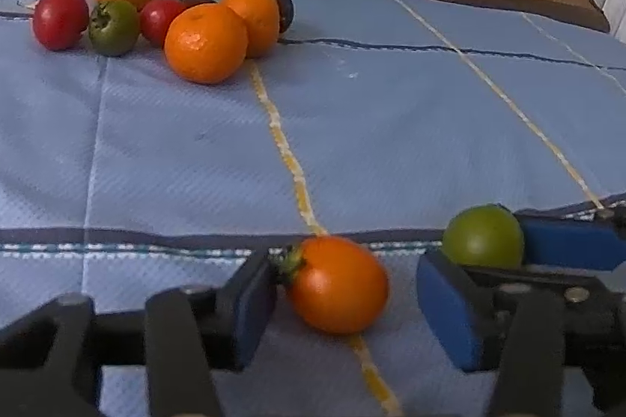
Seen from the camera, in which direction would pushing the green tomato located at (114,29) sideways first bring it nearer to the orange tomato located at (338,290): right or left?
Right

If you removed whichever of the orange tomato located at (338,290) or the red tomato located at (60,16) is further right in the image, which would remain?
The red tomato

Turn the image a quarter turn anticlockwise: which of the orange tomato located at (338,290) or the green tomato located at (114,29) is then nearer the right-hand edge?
The orange tomato

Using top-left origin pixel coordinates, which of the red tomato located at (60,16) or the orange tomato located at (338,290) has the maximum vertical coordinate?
The orange tomato

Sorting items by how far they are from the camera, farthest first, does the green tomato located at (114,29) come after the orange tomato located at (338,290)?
No

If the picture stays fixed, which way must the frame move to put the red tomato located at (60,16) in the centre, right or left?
Left

